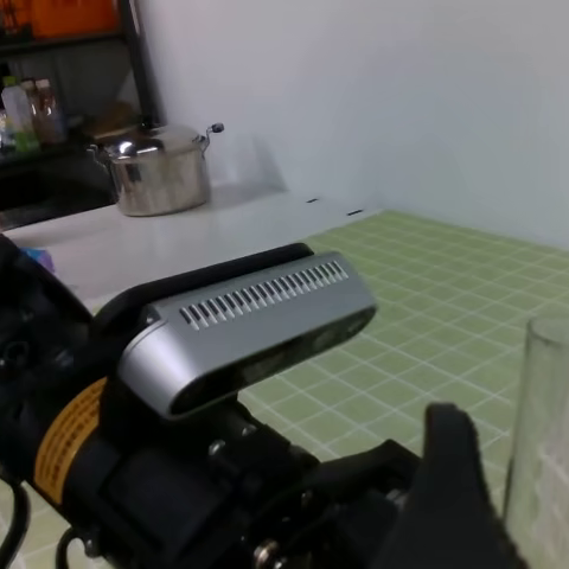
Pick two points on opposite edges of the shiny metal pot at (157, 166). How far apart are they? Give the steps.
Actual size ~ 19.0 cm
Edges: (156, 128), (163, 214)
Size in pixels = sqrt((163 - 156)**2 + (214 - 128)**2) = 86 px
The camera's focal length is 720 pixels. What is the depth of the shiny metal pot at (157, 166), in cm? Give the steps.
Depth = focal length * actual size / size in pixels = 720 * 19.0 / 86 = 159.1 cm
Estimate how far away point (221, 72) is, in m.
1.605
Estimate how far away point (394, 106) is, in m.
1.165
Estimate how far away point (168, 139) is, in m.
1.502
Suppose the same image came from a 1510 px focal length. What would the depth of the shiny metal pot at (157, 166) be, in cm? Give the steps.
Depth = focal length * actual size / size in pixels = 1510 * 19.0 / 86 = 333.6 cm
